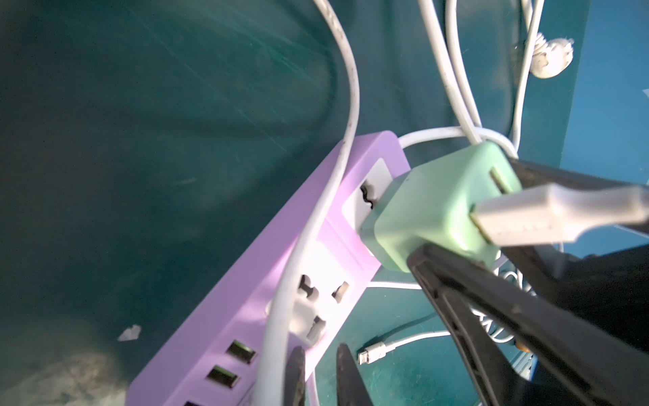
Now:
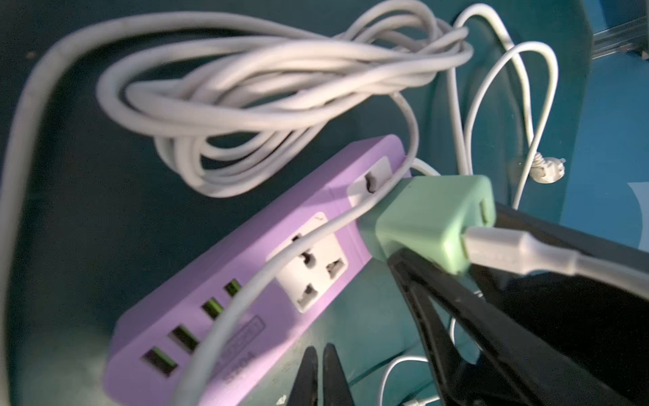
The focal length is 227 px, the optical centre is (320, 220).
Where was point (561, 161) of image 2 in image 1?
[569, 42]
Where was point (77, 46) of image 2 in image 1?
out of view
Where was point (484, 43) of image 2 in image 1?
out of view
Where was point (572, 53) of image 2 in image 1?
out of view
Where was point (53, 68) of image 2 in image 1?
out of view
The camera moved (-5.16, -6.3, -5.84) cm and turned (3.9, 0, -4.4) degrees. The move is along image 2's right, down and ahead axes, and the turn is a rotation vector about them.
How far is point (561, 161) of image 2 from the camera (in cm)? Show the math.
Same point in image 1: (569, 42)
Lens distortion: small, but non-square pixels can throw off triangulation
Depth by eye ≈ 29.9 cm
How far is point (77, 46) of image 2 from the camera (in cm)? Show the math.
Same point in image 1: out of view, so can't triangulate
Depth by eye ≈ 7.6 cm
